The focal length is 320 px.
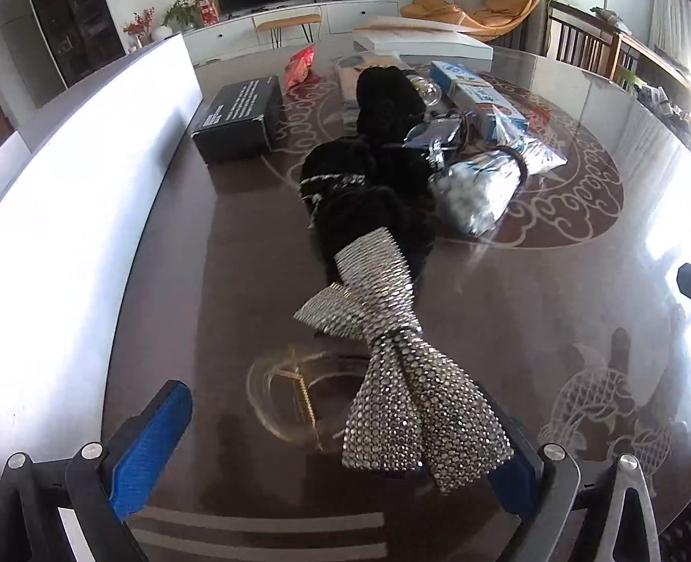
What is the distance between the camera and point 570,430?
0.105 metres

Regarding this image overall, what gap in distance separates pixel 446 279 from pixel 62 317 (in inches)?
7.42

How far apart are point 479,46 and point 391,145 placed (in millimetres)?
418

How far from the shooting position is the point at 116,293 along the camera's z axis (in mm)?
150

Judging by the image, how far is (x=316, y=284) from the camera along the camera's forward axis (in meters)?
0.155

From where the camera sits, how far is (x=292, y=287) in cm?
15.5

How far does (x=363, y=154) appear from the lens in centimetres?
15.3

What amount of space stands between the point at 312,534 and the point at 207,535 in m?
0.045

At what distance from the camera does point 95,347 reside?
0.123 meters

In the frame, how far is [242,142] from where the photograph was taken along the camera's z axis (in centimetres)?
21.1

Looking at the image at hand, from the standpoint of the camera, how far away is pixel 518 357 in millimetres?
127

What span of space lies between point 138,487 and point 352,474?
78 millimetres

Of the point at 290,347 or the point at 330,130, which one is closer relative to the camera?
the point at 290,347

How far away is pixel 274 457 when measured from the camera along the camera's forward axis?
110mm

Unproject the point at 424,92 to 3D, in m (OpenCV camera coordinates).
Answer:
(0.070, -0.160, 0.229)

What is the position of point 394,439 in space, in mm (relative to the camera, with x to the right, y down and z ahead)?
(14, 44, 79)

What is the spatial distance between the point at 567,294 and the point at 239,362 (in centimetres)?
17.5

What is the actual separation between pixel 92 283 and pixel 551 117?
0.440 metres

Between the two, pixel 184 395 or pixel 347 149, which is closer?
pixel 184 395

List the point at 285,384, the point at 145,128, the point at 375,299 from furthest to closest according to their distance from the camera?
the point at 145,128
the point at 285,384
the point at 375,299

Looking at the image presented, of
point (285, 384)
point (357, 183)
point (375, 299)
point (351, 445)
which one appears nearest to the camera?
point (351, 445)

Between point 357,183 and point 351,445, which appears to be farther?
point 357,183

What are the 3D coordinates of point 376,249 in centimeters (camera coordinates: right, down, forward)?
(1.2, -1.2, 11.6)
